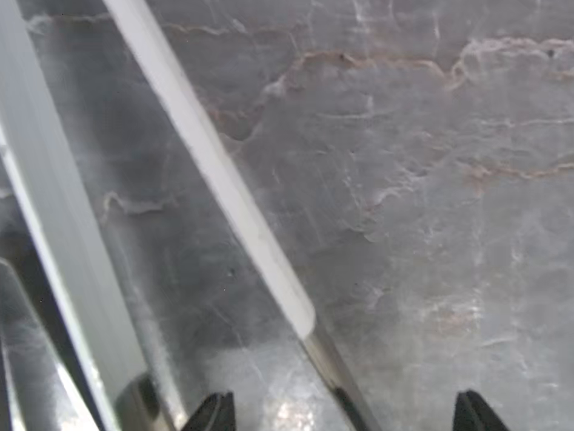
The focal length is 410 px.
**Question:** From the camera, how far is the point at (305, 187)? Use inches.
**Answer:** 4 inches

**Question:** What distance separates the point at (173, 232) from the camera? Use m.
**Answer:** 0.11 meters

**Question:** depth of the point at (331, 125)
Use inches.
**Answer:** 4 inches

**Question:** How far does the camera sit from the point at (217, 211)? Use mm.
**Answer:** 107 millimeters

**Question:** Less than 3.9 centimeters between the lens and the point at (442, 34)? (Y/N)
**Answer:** N

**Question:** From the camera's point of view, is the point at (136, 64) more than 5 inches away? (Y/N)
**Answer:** N

